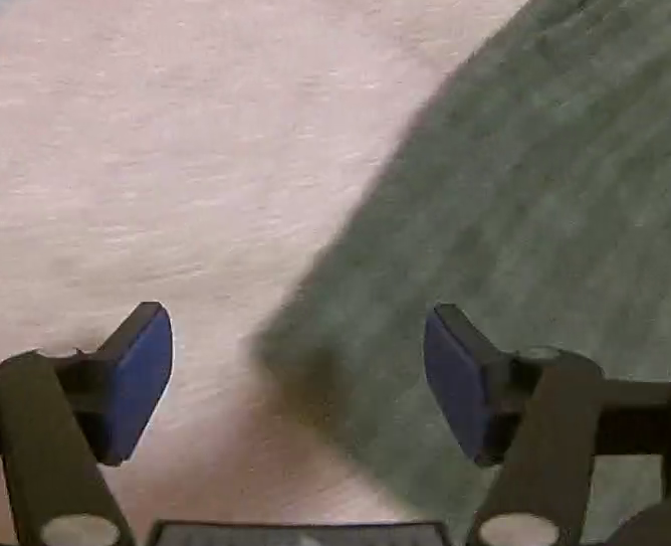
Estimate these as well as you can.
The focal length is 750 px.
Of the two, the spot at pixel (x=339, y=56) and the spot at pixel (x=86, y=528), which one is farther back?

The spot at pixel (x=339, y=56)

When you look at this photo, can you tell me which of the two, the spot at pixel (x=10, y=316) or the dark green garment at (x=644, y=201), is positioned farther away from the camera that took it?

The dark green garment at (x=644, y=201)

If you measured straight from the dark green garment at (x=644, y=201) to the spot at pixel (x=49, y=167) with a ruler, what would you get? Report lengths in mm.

214 millimetres

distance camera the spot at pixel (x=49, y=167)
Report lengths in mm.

202 millimetres

